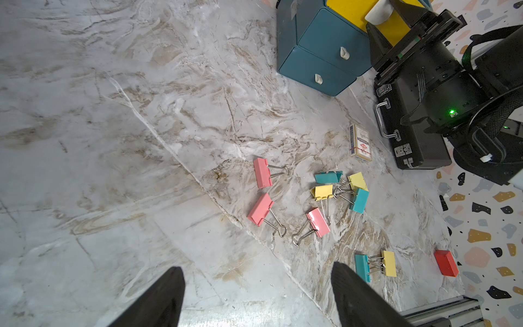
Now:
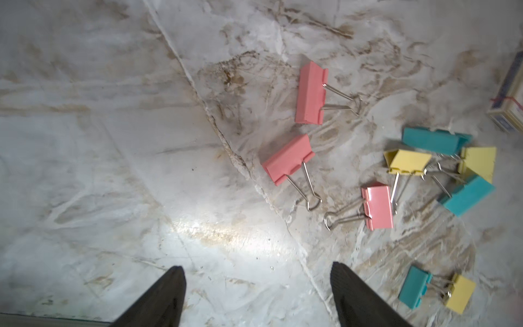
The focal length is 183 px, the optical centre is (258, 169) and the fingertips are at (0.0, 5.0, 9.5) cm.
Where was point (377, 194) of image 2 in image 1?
[314, 214]
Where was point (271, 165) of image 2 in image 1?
[252, 215]
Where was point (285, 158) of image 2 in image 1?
[259, 209]
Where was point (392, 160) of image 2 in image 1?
[315, 193]
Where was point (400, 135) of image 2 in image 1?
[314, 179]
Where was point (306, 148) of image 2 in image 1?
[268, 200]
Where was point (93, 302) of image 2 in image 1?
out of view
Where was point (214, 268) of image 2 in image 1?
[235, 297]
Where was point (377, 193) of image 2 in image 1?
[315, 214]
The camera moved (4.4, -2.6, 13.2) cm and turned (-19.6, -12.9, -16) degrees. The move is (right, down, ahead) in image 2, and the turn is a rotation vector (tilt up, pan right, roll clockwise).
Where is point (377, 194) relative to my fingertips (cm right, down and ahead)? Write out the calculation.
Same point in image 1: (314, 214)
Lens distortion: small, but non-square pixels can throw off triangulation
Depth by eye: about 21.3 cm
Right of the camera: about 13.9 cm
Down from the camera: about 2.6 cm
Offset = (right, down, depth) - fingertips = (13.9, 2.6, 21.3) - (0.0, 5.0, 9.5) = (13.9, -2.4, 11.8) cm
Between the fingers? no
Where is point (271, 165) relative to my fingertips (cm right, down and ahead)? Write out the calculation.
Same point in image 1: (252, 215)
Lens distortion: small, but non-square pixels can throw off triangulation
Depth by eye: about 17.6 cm
Right of the camera = (x - centre x) * depth / focal length = (271 - 258) * 17.6 / 183 = 1.3 cm
Down from the camera = (y - centre y) * depth / focal length = (165 - 169) * 17.6 / 183 = -0.4 cm
Offset = (right, down, depth) - fingertips = (1.3, -0.4, 17.6) - (0.0, 5.0, 9.5) = (1.3, -5.4, 8.1) cm
Between the fingers? no
